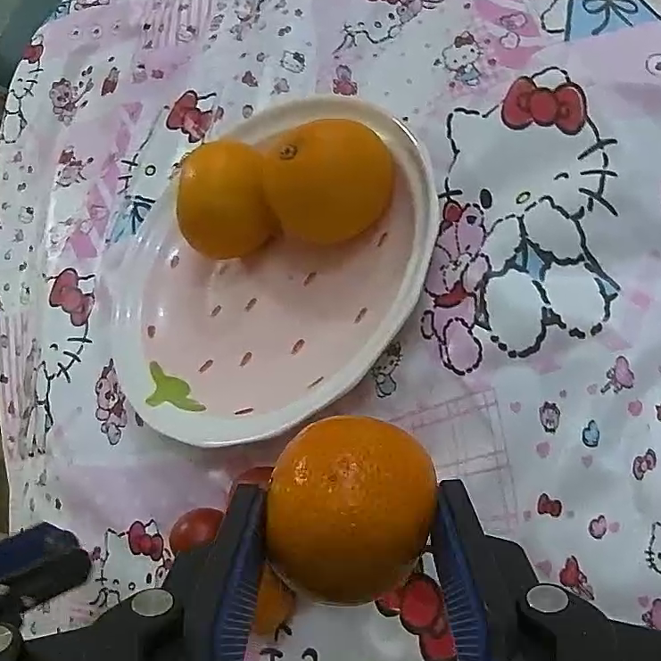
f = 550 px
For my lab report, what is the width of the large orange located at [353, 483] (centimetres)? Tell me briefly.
Around 3.3 cm across.
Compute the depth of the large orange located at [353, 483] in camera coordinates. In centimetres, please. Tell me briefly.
Somewhere near 10.3 cm.
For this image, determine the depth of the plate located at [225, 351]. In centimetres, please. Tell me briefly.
28.8 cm from the camera.
